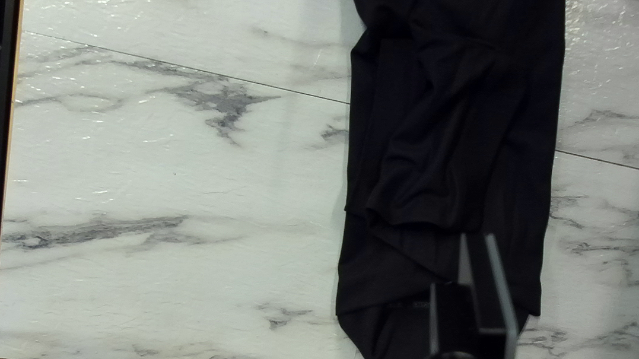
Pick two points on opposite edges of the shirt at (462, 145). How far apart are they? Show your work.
Actual span ≈ 18.5 cm
Edges: (349, 145), (555, 145)
Span in pixels = 555 - 349 = 206 px
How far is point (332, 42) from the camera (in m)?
0.519
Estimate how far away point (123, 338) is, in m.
0.544
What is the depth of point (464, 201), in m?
0.529
